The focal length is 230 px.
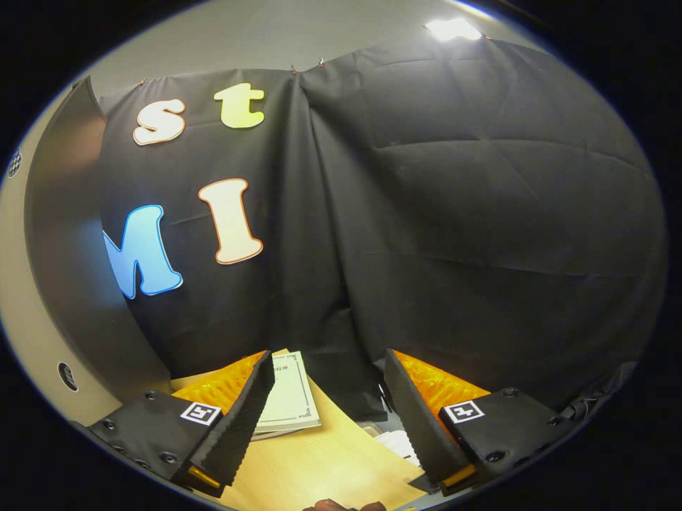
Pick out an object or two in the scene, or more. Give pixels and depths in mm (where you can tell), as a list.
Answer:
- pale booklet (293,397): 400 mm
- wooden table (320,469)

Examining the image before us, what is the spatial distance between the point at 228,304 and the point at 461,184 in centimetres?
79.9

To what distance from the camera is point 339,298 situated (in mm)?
823

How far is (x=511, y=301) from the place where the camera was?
447mm

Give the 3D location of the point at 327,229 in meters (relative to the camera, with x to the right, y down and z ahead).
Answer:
(-0.048, -0.103, 0.787)

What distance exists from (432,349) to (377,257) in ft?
1.29

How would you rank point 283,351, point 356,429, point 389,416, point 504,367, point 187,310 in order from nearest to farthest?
1. point 356,429
2. point 504,367
3. point 187,310
4. point 283,351
5. point 389,416

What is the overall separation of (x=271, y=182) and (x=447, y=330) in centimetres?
79.8

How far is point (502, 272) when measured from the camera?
457 millimetres

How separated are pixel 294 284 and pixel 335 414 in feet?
1.68

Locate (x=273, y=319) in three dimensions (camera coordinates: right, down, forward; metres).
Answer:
(-0.247, 0.270, 0.784)

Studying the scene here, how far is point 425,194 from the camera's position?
556mm

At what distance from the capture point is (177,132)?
0.51 m

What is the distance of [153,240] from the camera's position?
50.5 cm

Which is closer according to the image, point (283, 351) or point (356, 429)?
point (356, 429)

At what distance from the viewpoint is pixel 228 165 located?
64.9cm

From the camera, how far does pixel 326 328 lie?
2.741 ft

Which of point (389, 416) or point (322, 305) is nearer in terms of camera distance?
point (322, 305)
